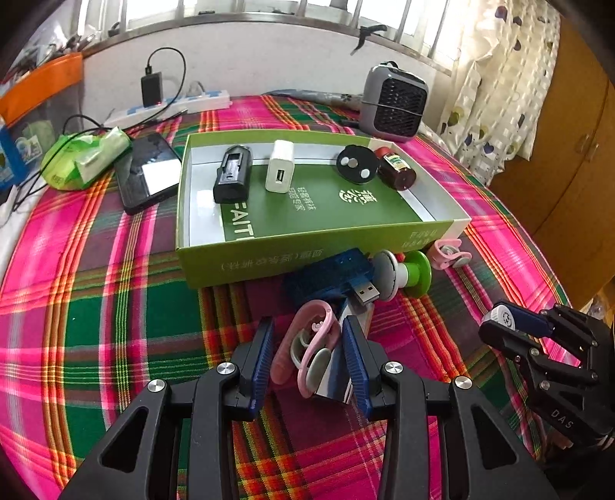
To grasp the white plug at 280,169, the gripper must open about 2 cm.
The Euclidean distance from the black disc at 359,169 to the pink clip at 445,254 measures 12 cm.
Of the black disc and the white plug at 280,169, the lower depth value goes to the white plug.
